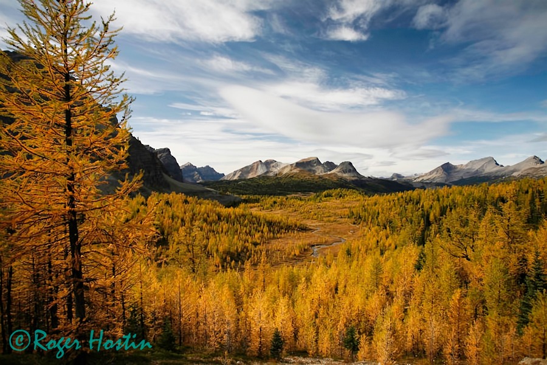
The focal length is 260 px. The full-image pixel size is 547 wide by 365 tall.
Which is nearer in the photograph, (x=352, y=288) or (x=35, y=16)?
(x=35, y=16)

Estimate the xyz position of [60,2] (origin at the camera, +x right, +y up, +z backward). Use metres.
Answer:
(-9.02, 7.63, -10.99)

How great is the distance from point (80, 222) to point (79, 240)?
1.47 meters

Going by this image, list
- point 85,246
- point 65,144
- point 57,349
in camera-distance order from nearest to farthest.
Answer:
point 65,144
point 85,246
point 57,349

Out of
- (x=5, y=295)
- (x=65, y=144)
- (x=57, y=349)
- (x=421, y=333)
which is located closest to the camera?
(x=65, y=144)

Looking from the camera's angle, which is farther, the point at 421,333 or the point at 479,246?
the point at 479,246

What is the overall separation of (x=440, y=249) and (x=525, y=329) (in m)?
30.7

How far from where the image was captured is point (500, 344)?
137ft

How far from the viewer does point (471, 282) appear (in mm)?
59781

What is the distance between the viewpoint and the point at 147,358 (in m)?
20.7

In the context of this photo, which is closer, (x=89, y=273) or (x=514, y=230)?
(x=89, y=273)

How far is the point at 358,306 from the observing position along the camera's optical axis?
5816 cm

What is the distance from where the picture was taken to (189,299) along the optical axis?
4566cm

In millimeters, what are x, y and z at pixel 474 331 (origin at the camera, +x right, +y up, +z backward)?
(31851, -23563, -41156)

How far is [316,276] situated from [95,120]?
6813 cm

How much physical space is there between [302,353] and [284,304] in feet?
30.0

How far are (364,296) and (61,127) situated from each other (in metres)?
65.1

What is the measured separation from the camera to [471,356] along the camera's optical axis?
1594 inches

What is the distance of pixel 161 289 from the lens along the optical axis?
45.8 m

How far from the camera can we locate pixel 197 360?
23.8 meters

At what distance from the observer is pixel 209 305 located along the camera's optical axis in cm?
4378

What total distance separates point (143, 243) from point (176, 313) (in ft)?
118

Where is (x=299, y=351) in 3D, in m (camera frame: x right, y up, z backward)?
(4.96, -32.53, -49.88)
